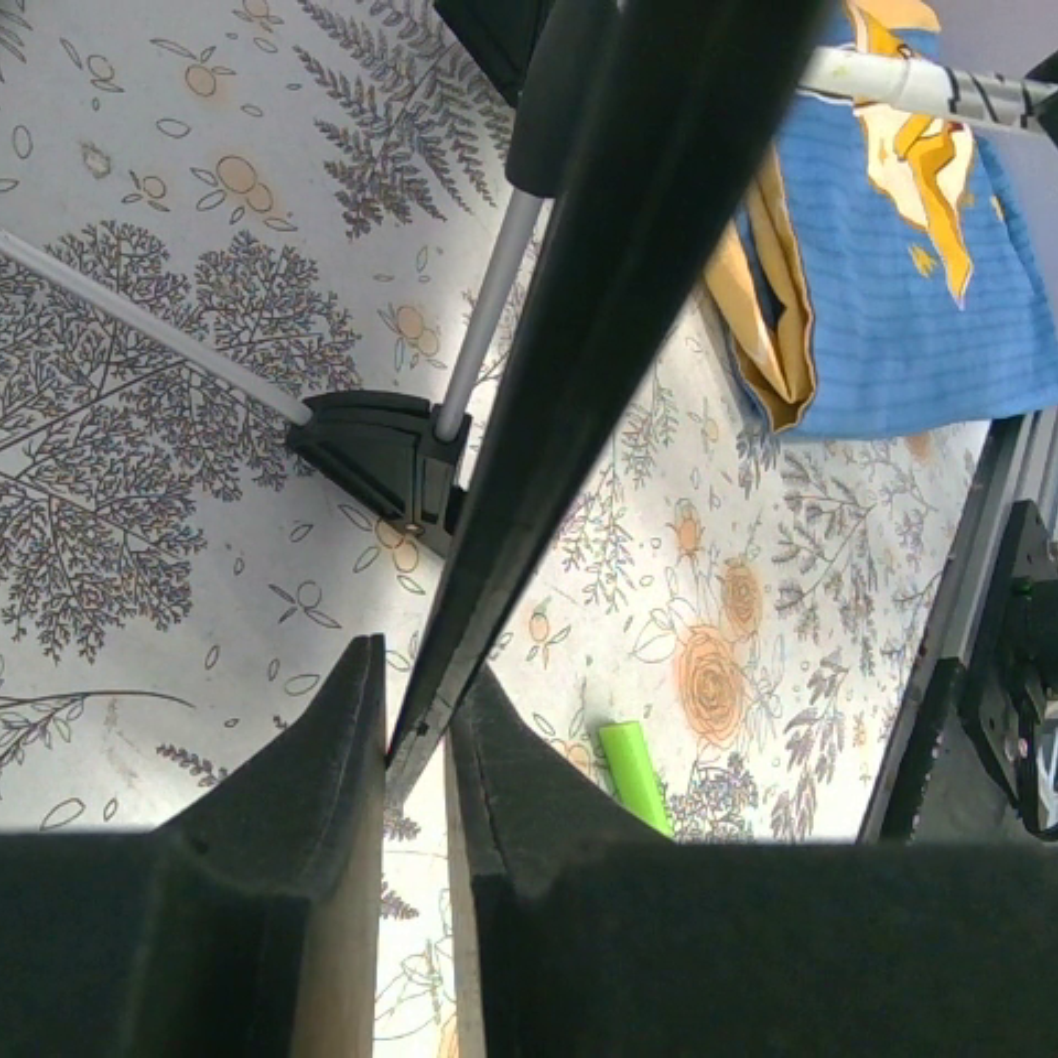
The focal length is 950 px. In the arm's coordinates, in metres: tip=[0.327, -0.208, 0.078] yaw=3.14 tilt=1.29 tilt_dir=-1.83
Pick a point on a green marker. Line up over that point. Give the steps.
Green marker: pixel (624, 748)
Where the gripper would land: (203, 707)
Error right in the image ≈ 0.134 m
Error up in the image ≈ 0.000 m
Image right, in the arm's axes = (cos(yaw), sin(yaw)) = (cos(3.14), sin(3.14)) = (-1.000, 0.002)
Image up, in the arm's axes = (-sin(yaw), cos(yaw)) = (-0.002, -1.000)
Move = error right × image right + error up × image up = 0.134 × (-1.000, 0.002) + 0.000 × (-0.002, -1.000) = (-0.134, 0.000) m
Goal = tip + move = (0.327, -0.208) + (-0.134, 0.000) = (0.193, -0.208) m
Distance to move = √((-0.134)² + 0.000²) = 0.134 m
Lined up already (within 0.02 m)? 0.134 ≥ 0.02, so no
